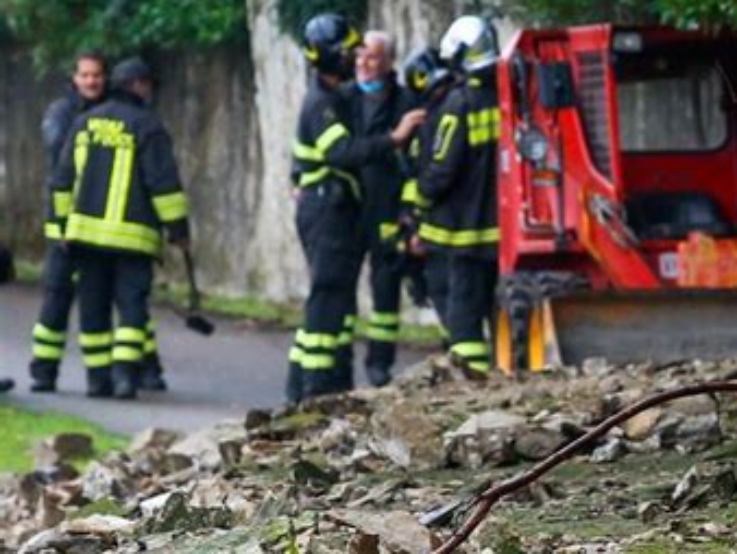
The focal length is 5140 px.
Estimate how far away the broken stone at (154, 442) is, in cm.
2405.8
